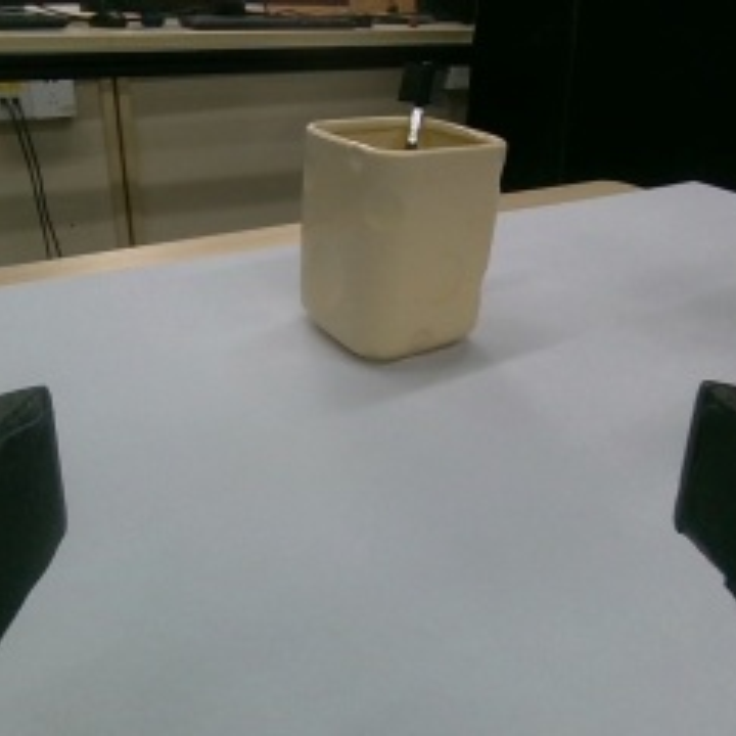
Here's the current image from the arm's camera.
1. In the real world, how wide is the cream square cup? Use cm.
9.6
